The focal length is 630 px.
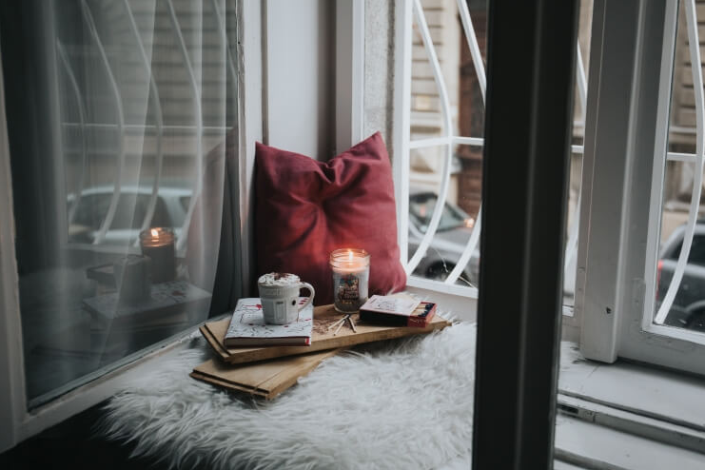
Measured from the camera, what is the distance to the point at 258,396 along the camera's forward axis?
116 cm

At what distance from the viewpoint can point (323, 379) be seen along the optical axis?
123cm

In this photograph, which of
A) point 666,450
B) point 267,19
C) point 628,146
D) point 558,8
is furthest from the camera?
point 267,19

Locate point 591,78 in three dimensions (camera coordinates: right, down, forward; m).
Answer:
(0.47, -0.31, 1.24)

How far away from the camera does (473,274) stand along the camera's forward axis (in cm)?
484

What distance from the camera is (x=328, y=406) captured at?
3.75ft

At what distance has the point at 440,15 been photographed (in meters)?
5.77

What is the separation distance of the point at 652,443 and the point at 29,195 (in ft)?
3.70

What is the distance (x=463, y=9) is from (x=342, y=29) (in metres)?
0.36

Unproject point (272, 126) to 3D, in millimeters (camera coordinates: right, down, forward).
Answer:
(-208, -283, 1640)

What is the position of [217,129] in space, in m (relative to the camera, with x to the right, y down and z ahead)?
(-0.31, -0.24, 1.47)

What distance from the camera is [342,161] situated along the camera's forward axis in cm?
162

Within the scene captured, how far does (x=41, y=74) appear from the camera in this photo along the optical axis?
41.5 inches

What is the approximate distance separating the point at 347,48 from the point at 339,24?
70 millimetres

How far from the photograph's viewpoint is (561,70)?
0.68m

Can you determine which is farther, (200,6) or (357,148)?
(357,148)

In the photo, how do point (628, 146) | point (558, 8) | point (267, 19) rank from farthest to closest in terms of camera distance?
point (267, 19) → point (628, 146) → point (558, 8)

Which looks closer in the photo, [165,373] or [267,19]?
[165,373]

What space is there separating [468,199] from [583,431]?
0.91 meters

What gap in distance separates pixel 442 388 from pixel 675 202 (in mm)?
621

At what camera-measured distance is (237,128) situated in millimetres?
1529

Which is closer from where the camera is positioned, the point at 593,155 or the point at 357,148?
the point at 593,155

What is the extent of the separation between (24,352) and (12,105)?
0.41 m
